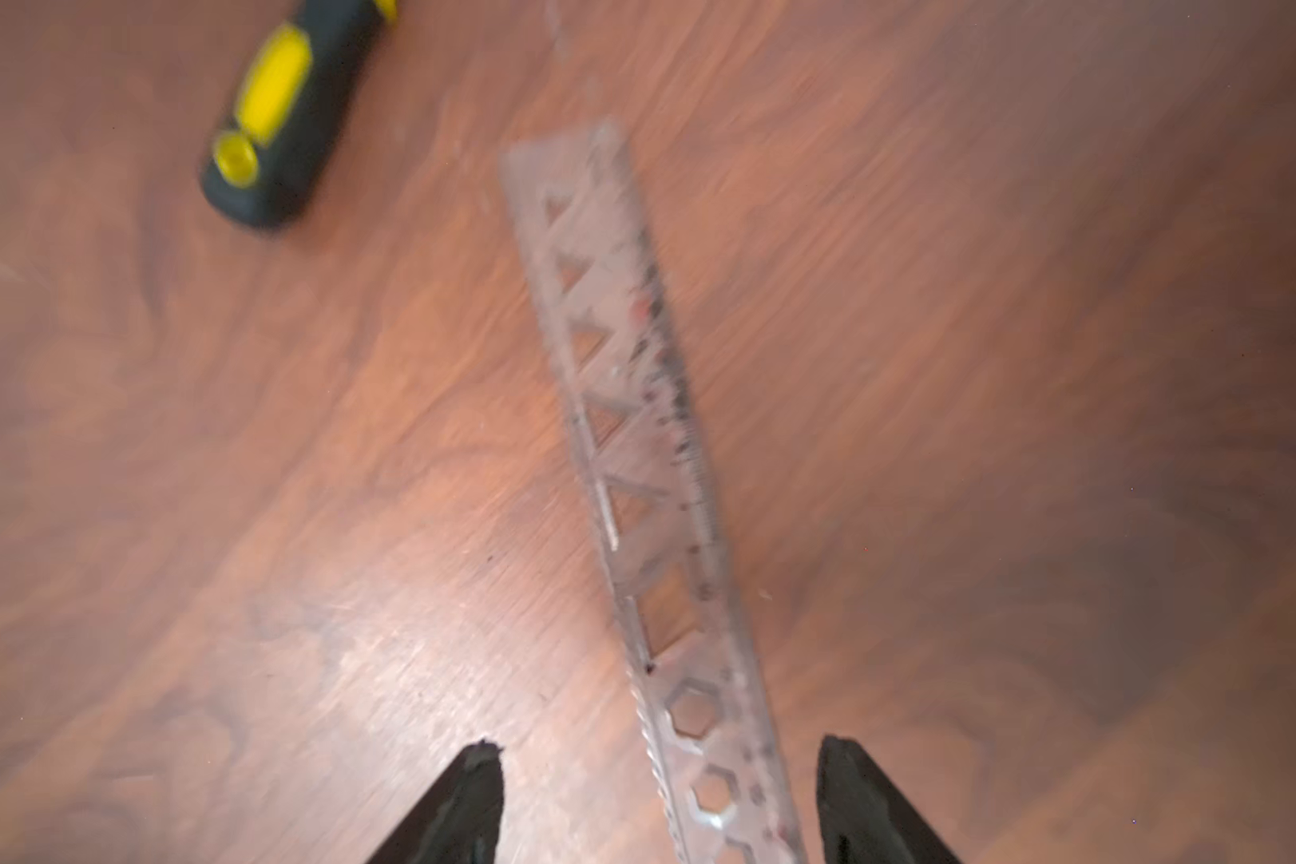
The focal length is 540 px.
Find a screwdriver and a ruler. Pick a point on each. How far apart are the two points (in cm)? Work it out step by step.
Screwdriver: at (271, 148), depth ≈ 12.0 cm
Ruler: at (569, 184), depth ≈ 12.7 cm
Difference in the image plane ≈ 6.6 cm
Depth difference = 12.7 - 12.0 = 0.7 cm
Straight-line distance = sqrt(difference in the image plane^2 + depth difference^2) = sqrt(6.6^2 + 0.7^2) = 6.6 cm
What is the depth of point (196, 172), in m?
0.128
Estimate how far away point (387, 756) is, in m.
0.137
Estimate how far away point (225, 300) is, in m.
0.130
